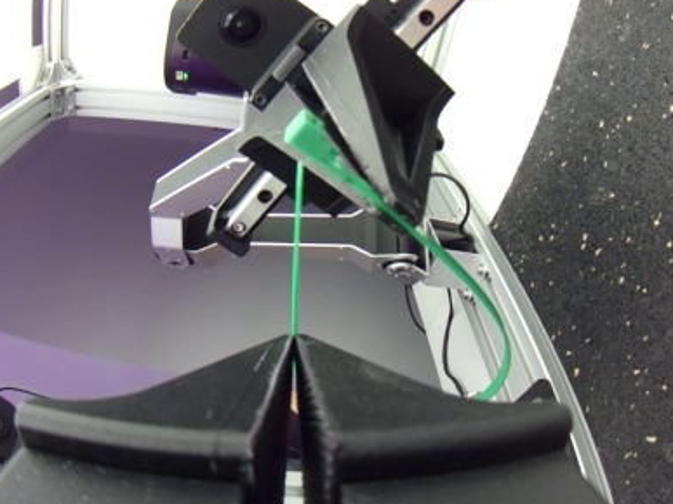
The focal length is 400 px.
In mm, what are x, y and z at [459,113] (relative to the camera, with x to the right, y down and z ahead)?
(208, -226, 605)

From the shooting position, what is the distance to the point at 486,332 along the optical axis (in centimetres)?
42.7

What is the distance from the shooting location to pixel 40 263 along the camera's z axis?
1.30 meters

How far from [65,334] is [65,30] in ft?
3.59

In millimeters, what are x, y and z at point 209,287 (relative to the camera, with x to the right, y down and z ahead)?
(-492, 141, 1482)

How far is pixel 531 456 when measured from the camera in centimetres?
4.1

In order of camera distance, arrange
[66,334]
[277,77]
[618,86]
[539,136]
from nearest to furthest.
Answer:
[277,77], [618,86], [539,136], [66,334]

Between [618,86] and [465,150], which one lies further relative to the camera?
[465,150]

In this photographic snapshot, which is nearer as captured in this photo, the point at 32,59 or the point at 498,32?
the point at 498,32

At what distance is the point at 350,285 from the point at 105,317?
98.0cm

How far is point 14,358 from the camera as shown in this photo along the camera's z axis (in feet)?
3.51

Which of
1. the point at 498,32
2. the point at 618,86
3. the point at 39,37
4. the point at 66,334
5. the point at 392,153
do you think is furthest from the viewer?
the point at 66,334

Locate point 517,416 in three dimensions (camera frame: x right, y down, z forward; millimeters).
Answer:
(23, 20, 42)

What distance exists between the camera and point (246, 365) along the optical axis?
0.242ft

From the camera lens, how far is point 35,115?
0.56m

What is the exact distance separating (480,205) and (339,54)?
458 mm

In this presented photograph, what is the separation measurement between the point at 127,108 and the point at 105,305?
923 mm

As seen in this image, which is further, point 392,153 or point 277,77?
point 277,77

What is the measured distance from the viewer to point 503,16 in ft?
1.53

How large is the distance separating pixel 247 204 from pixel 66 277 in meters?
1.54

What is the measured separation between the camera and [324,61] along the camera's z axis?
0.380ft

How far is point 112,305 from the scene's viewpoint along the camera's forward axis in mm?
1321

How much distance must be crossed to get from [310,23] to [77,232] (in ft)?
5.58
